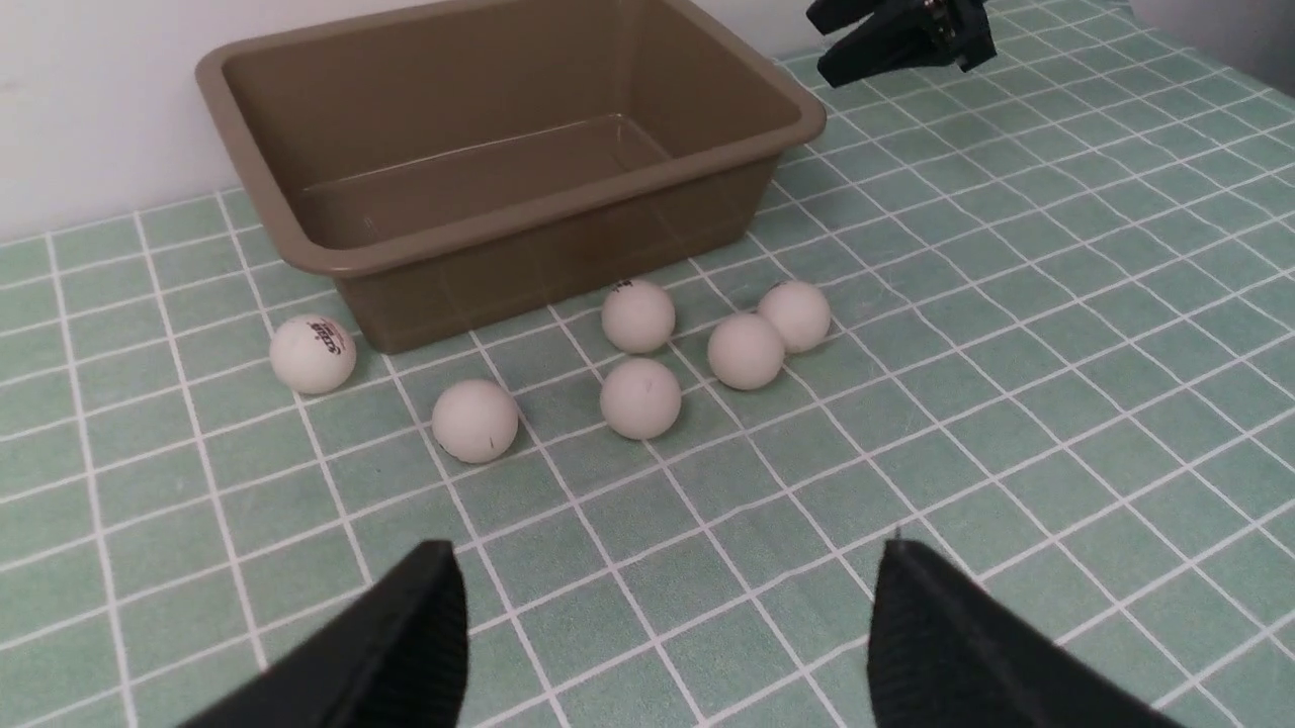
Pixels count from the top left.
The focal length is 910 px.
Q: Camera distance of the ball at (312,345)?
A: 44.2 cm
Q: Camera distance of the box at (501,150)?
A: 63.6 cm
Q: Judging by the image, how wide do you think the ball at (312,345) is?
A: 4.0 cm
